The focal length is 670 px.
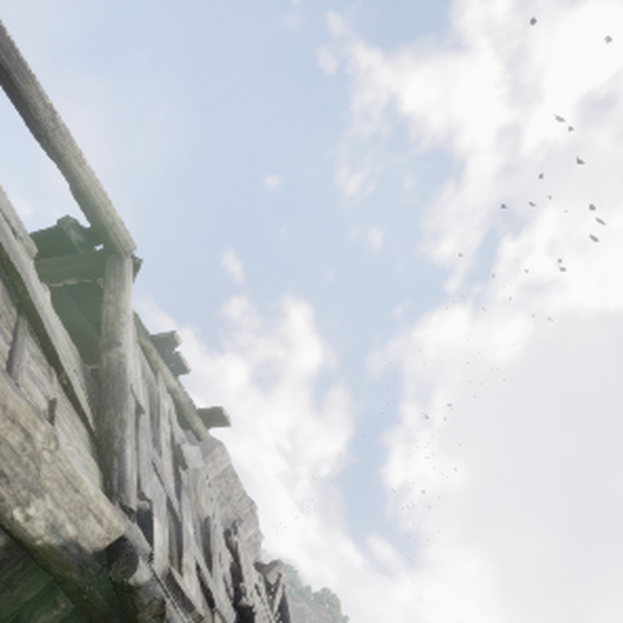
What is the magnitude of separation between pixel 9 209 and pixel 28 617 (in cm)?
401

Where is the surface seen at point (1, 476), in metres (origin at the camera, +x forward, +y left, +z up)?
(5.16, 2.56, -1.36)

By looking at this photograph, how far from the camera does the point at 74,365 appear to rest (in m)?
7.25

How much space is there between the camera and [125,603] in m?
5.91

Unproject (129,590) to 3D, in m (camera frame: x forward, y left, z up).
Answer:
(5.86, 1.73, -2.63)

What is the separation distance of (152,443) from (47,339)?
2.63 meters

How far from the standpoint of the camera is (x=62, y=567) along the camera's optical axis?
5785 millimetres

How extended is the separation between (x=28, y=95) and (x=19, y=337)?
450 centimetres

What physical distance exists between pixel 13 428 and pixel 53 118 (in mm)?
5435

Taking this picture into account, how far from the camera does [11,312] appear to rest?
6001 millimetres

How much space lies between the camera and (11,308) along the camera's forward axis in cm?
604

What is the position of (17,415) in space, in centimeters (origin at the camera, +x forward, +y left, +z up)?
(530, 245, -88)

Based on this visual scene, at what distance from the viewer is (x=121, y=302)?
9.36 metres

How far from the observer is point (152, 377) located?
32.8 feet

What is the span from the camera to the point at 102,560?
6201 millimetres

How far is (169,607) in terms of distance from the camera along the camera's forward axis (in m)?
5.70

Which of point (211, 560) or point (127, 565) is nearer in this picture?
point (127, 565)

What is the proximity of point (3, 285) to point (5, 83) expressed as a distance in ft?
13.7

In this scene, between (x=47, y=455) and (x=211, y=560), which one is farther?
(x=211, y=560)

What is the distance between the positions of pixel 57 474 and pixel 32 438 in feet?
1.49
